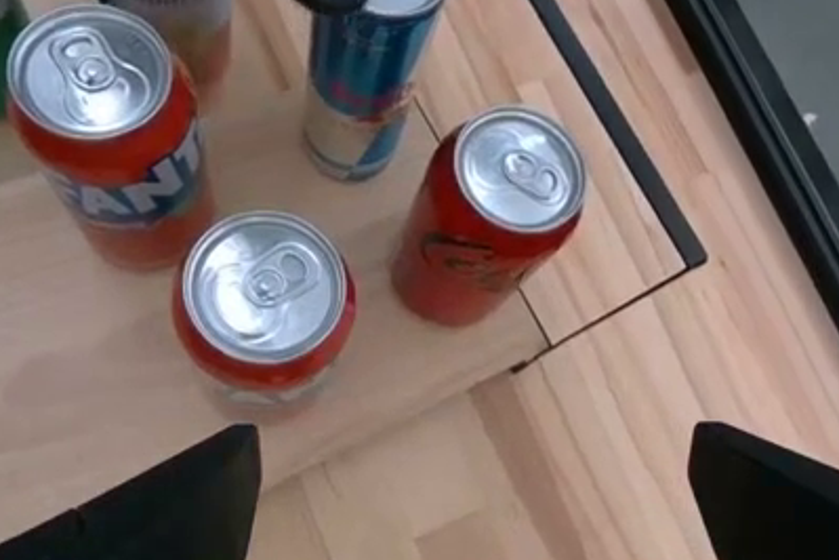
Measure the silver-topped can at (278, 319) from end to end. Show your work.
Actual size ≈ 6.3 cm
Edges: (199, 240), (328, 370)
Size in pixels = √((328 - 199)² + (370 - 240)²) = 183 px
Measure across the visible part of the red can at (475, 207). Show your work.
Actual size ≈ 5.9 cm
Edges: (430, 162), (534, 267)
Size in pixels = √((534 - 430)² + (267 - 162)²) = 148 px
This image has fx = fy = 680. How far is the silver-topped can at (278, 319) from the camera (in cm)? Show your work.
Distance from the camera = focal length · actual size / size in pixels = 680 · 6.3 / 183 = 23.4 cm
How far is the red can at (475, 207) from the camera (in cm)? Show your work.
Distance from the camera = focal length · actual size / size in pixels = 680 · 5.9 / 148 = 27.1 cm
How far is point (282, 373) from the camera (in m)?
0.235
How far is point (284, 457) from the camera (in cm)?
33.7
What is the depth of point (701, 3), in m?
0.519
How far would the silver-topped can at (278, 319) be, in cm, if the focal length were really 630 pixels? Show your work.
Distance from the camera = focal length · actual size / size in pixels = 630 · 6.3 / 183 = 21.7 cm
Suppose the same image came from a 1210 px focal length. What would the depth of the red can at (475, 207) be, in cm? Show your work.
Distance from the camera = focal length · actual size / size in pixels = 1210 · 5.9 / 148 = 48.2 cm
